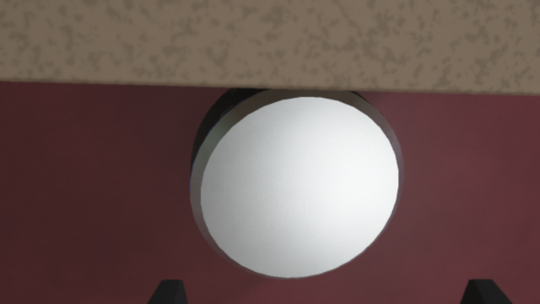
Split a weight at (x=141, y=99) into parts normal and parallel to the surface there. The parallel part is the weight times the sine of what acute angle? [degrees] 0
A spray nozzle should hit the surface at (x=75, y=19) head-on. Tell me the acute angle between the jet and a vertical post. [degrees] 0
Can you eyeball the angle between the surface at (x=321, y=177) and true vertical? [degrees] 90
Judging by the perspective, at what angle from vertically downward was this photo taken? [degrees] 23
